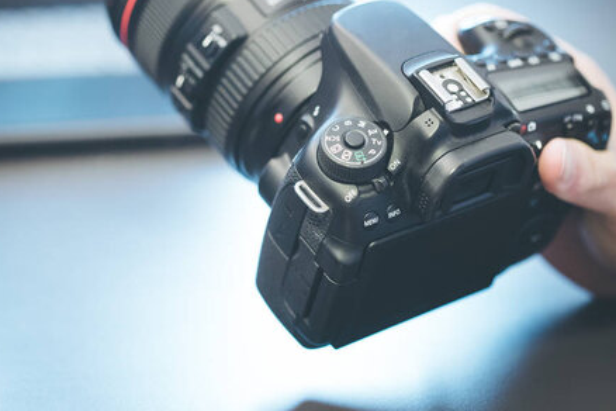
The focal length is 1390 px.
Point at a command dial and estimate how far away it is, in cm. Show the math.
Position in the image: (352, 151)
Edge pixels: (317, 158), (386, 142)
Size in the image = sqrt((386 - 317)^2 + (158 - 142)^2) = 71 px
True size: about 2.4 cm
Distance from the camera = focal length * true size / size in the image = 1390 * 2.4 / 71 = 47.0 cm
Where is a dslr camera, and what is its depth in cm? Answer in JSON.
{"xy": [348, 116], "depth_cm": 49.1}
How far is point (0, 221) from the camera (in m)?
0.641
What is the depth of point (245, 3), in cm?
56.8
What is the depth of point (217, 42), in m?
0.560
